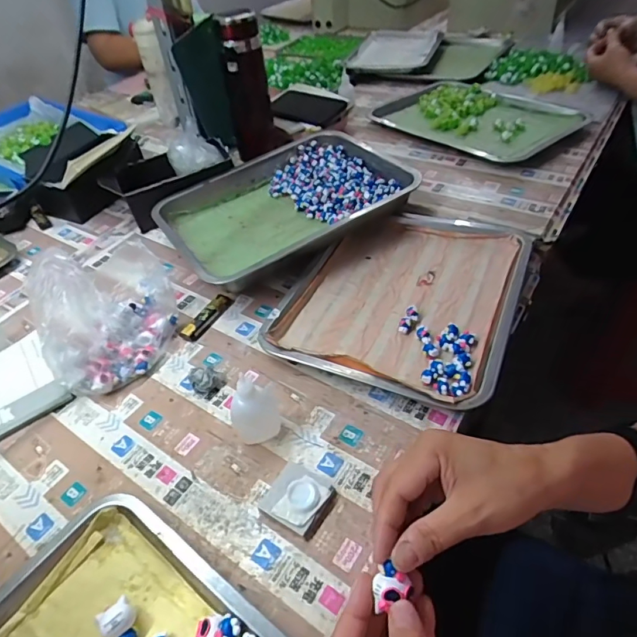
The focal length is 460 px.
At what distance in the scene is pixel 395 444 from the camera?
17.28 inches

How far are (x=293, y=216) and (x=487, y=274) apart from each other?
0.288 m

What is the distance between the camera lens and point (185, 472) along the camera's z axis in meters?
0.436

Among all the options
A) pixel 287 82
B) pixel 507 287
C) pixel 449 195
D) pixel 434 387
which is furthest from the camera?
pixel 287 82

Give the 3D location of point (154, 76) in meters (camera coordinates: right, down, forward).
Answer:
(-0.318, -0.469, 0.880)

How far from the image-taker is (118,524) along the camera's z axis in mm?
395

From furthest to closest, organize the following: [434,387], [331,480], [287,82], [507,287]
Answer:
[287,82] > [507,287] > [434,387] > [331,480]

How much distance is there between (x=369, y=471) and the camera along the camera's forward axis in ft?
1.380

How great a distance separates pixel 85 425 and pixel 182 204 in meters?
0.370

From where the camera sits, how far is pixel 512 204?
642 mm

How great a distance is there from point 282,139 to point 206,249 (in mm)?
276

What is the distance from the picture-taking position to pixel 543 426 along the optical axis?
4.593 feet

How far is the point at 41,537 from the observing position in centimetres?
40.1

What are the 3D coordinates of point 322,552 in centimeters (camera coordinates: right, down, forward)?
(0.3, 18.9, 37.3)

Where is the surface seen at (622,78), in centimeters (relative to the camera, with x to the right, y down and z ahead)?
(54.6, -43.1, 83.4)

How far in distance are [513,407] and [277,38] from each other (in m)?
1.234

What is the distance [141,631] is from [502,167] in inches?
28.17

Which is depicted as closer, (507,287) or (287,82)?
(507,287)

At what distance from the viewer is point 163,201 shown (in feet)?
2.236

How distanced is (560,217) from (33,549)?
698mm

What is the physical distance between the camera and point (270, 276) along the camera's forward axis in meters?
0.617

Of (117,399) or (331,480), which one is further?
(117,399)

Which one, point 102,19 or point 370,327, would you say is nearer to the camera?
point 370,327
